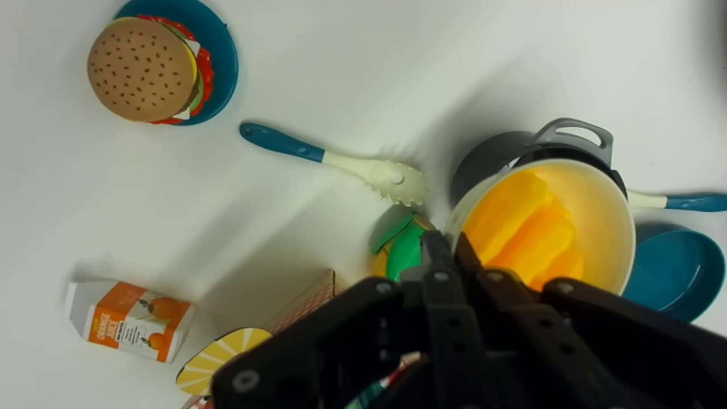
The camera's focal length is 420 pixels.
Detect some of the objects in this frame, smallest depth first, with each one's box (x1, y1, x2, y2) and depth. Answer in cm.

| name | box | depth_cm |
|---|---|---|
| orange toy food | [462, 171, 554, 264] | 17.9 |
| toy hamburger | [87, 15, 214, 124] | 27.5 |
| yellow lemon slice | [176, 328, 271, 396] | 30.4 |
| blue plate | [115, 0, 239, 126] | 31.9 |
| orange juice carton | [65, 281, 194, 363] | 35.8 |
| blue handled utensil | [239, 123, 427, 206] | 36.9 |
| blue handled utensil | [628, 190, 727, 212] | 39.9 |
| teal bowl | [623, 224, 725, 323] | 42.8 |

